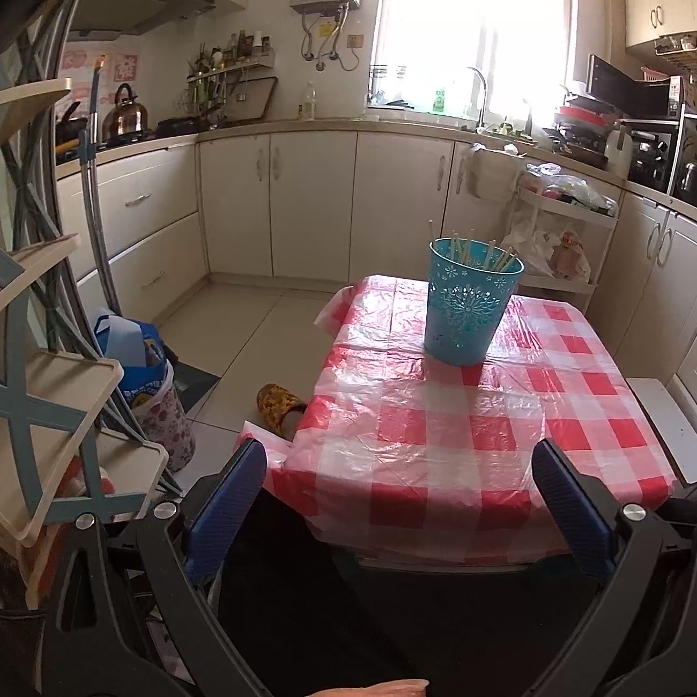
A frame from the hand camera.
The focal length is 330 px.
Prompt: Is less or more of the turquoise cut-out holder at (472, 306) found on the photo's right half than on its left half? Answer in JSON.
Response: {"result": "more"}

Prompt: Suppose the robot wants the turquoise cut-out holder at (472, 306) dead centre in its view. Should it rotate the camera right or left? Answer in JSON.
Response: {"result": "right"}

